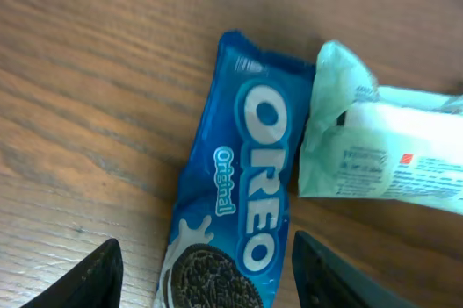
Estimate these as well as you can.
The blue packet and the package at column 393, row 145, which one is more close to the robot fingers?
Answer:
The blue packet.
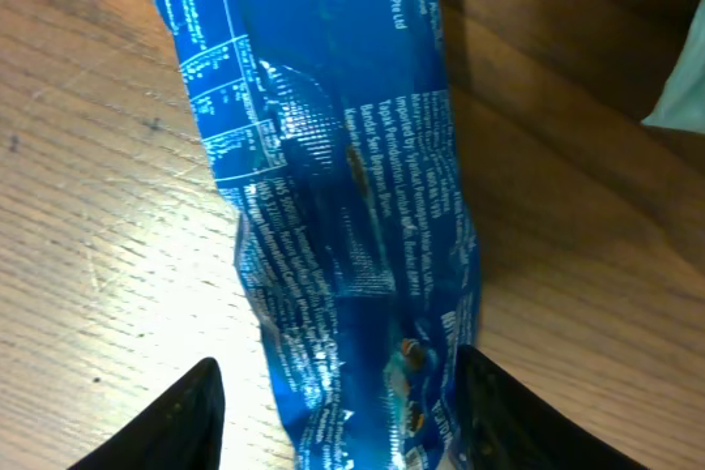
The blue packet at column 313, row 76 and the package at column 703, row 103, which one is more close to the robot fingers?
Answer:
The blue packet.
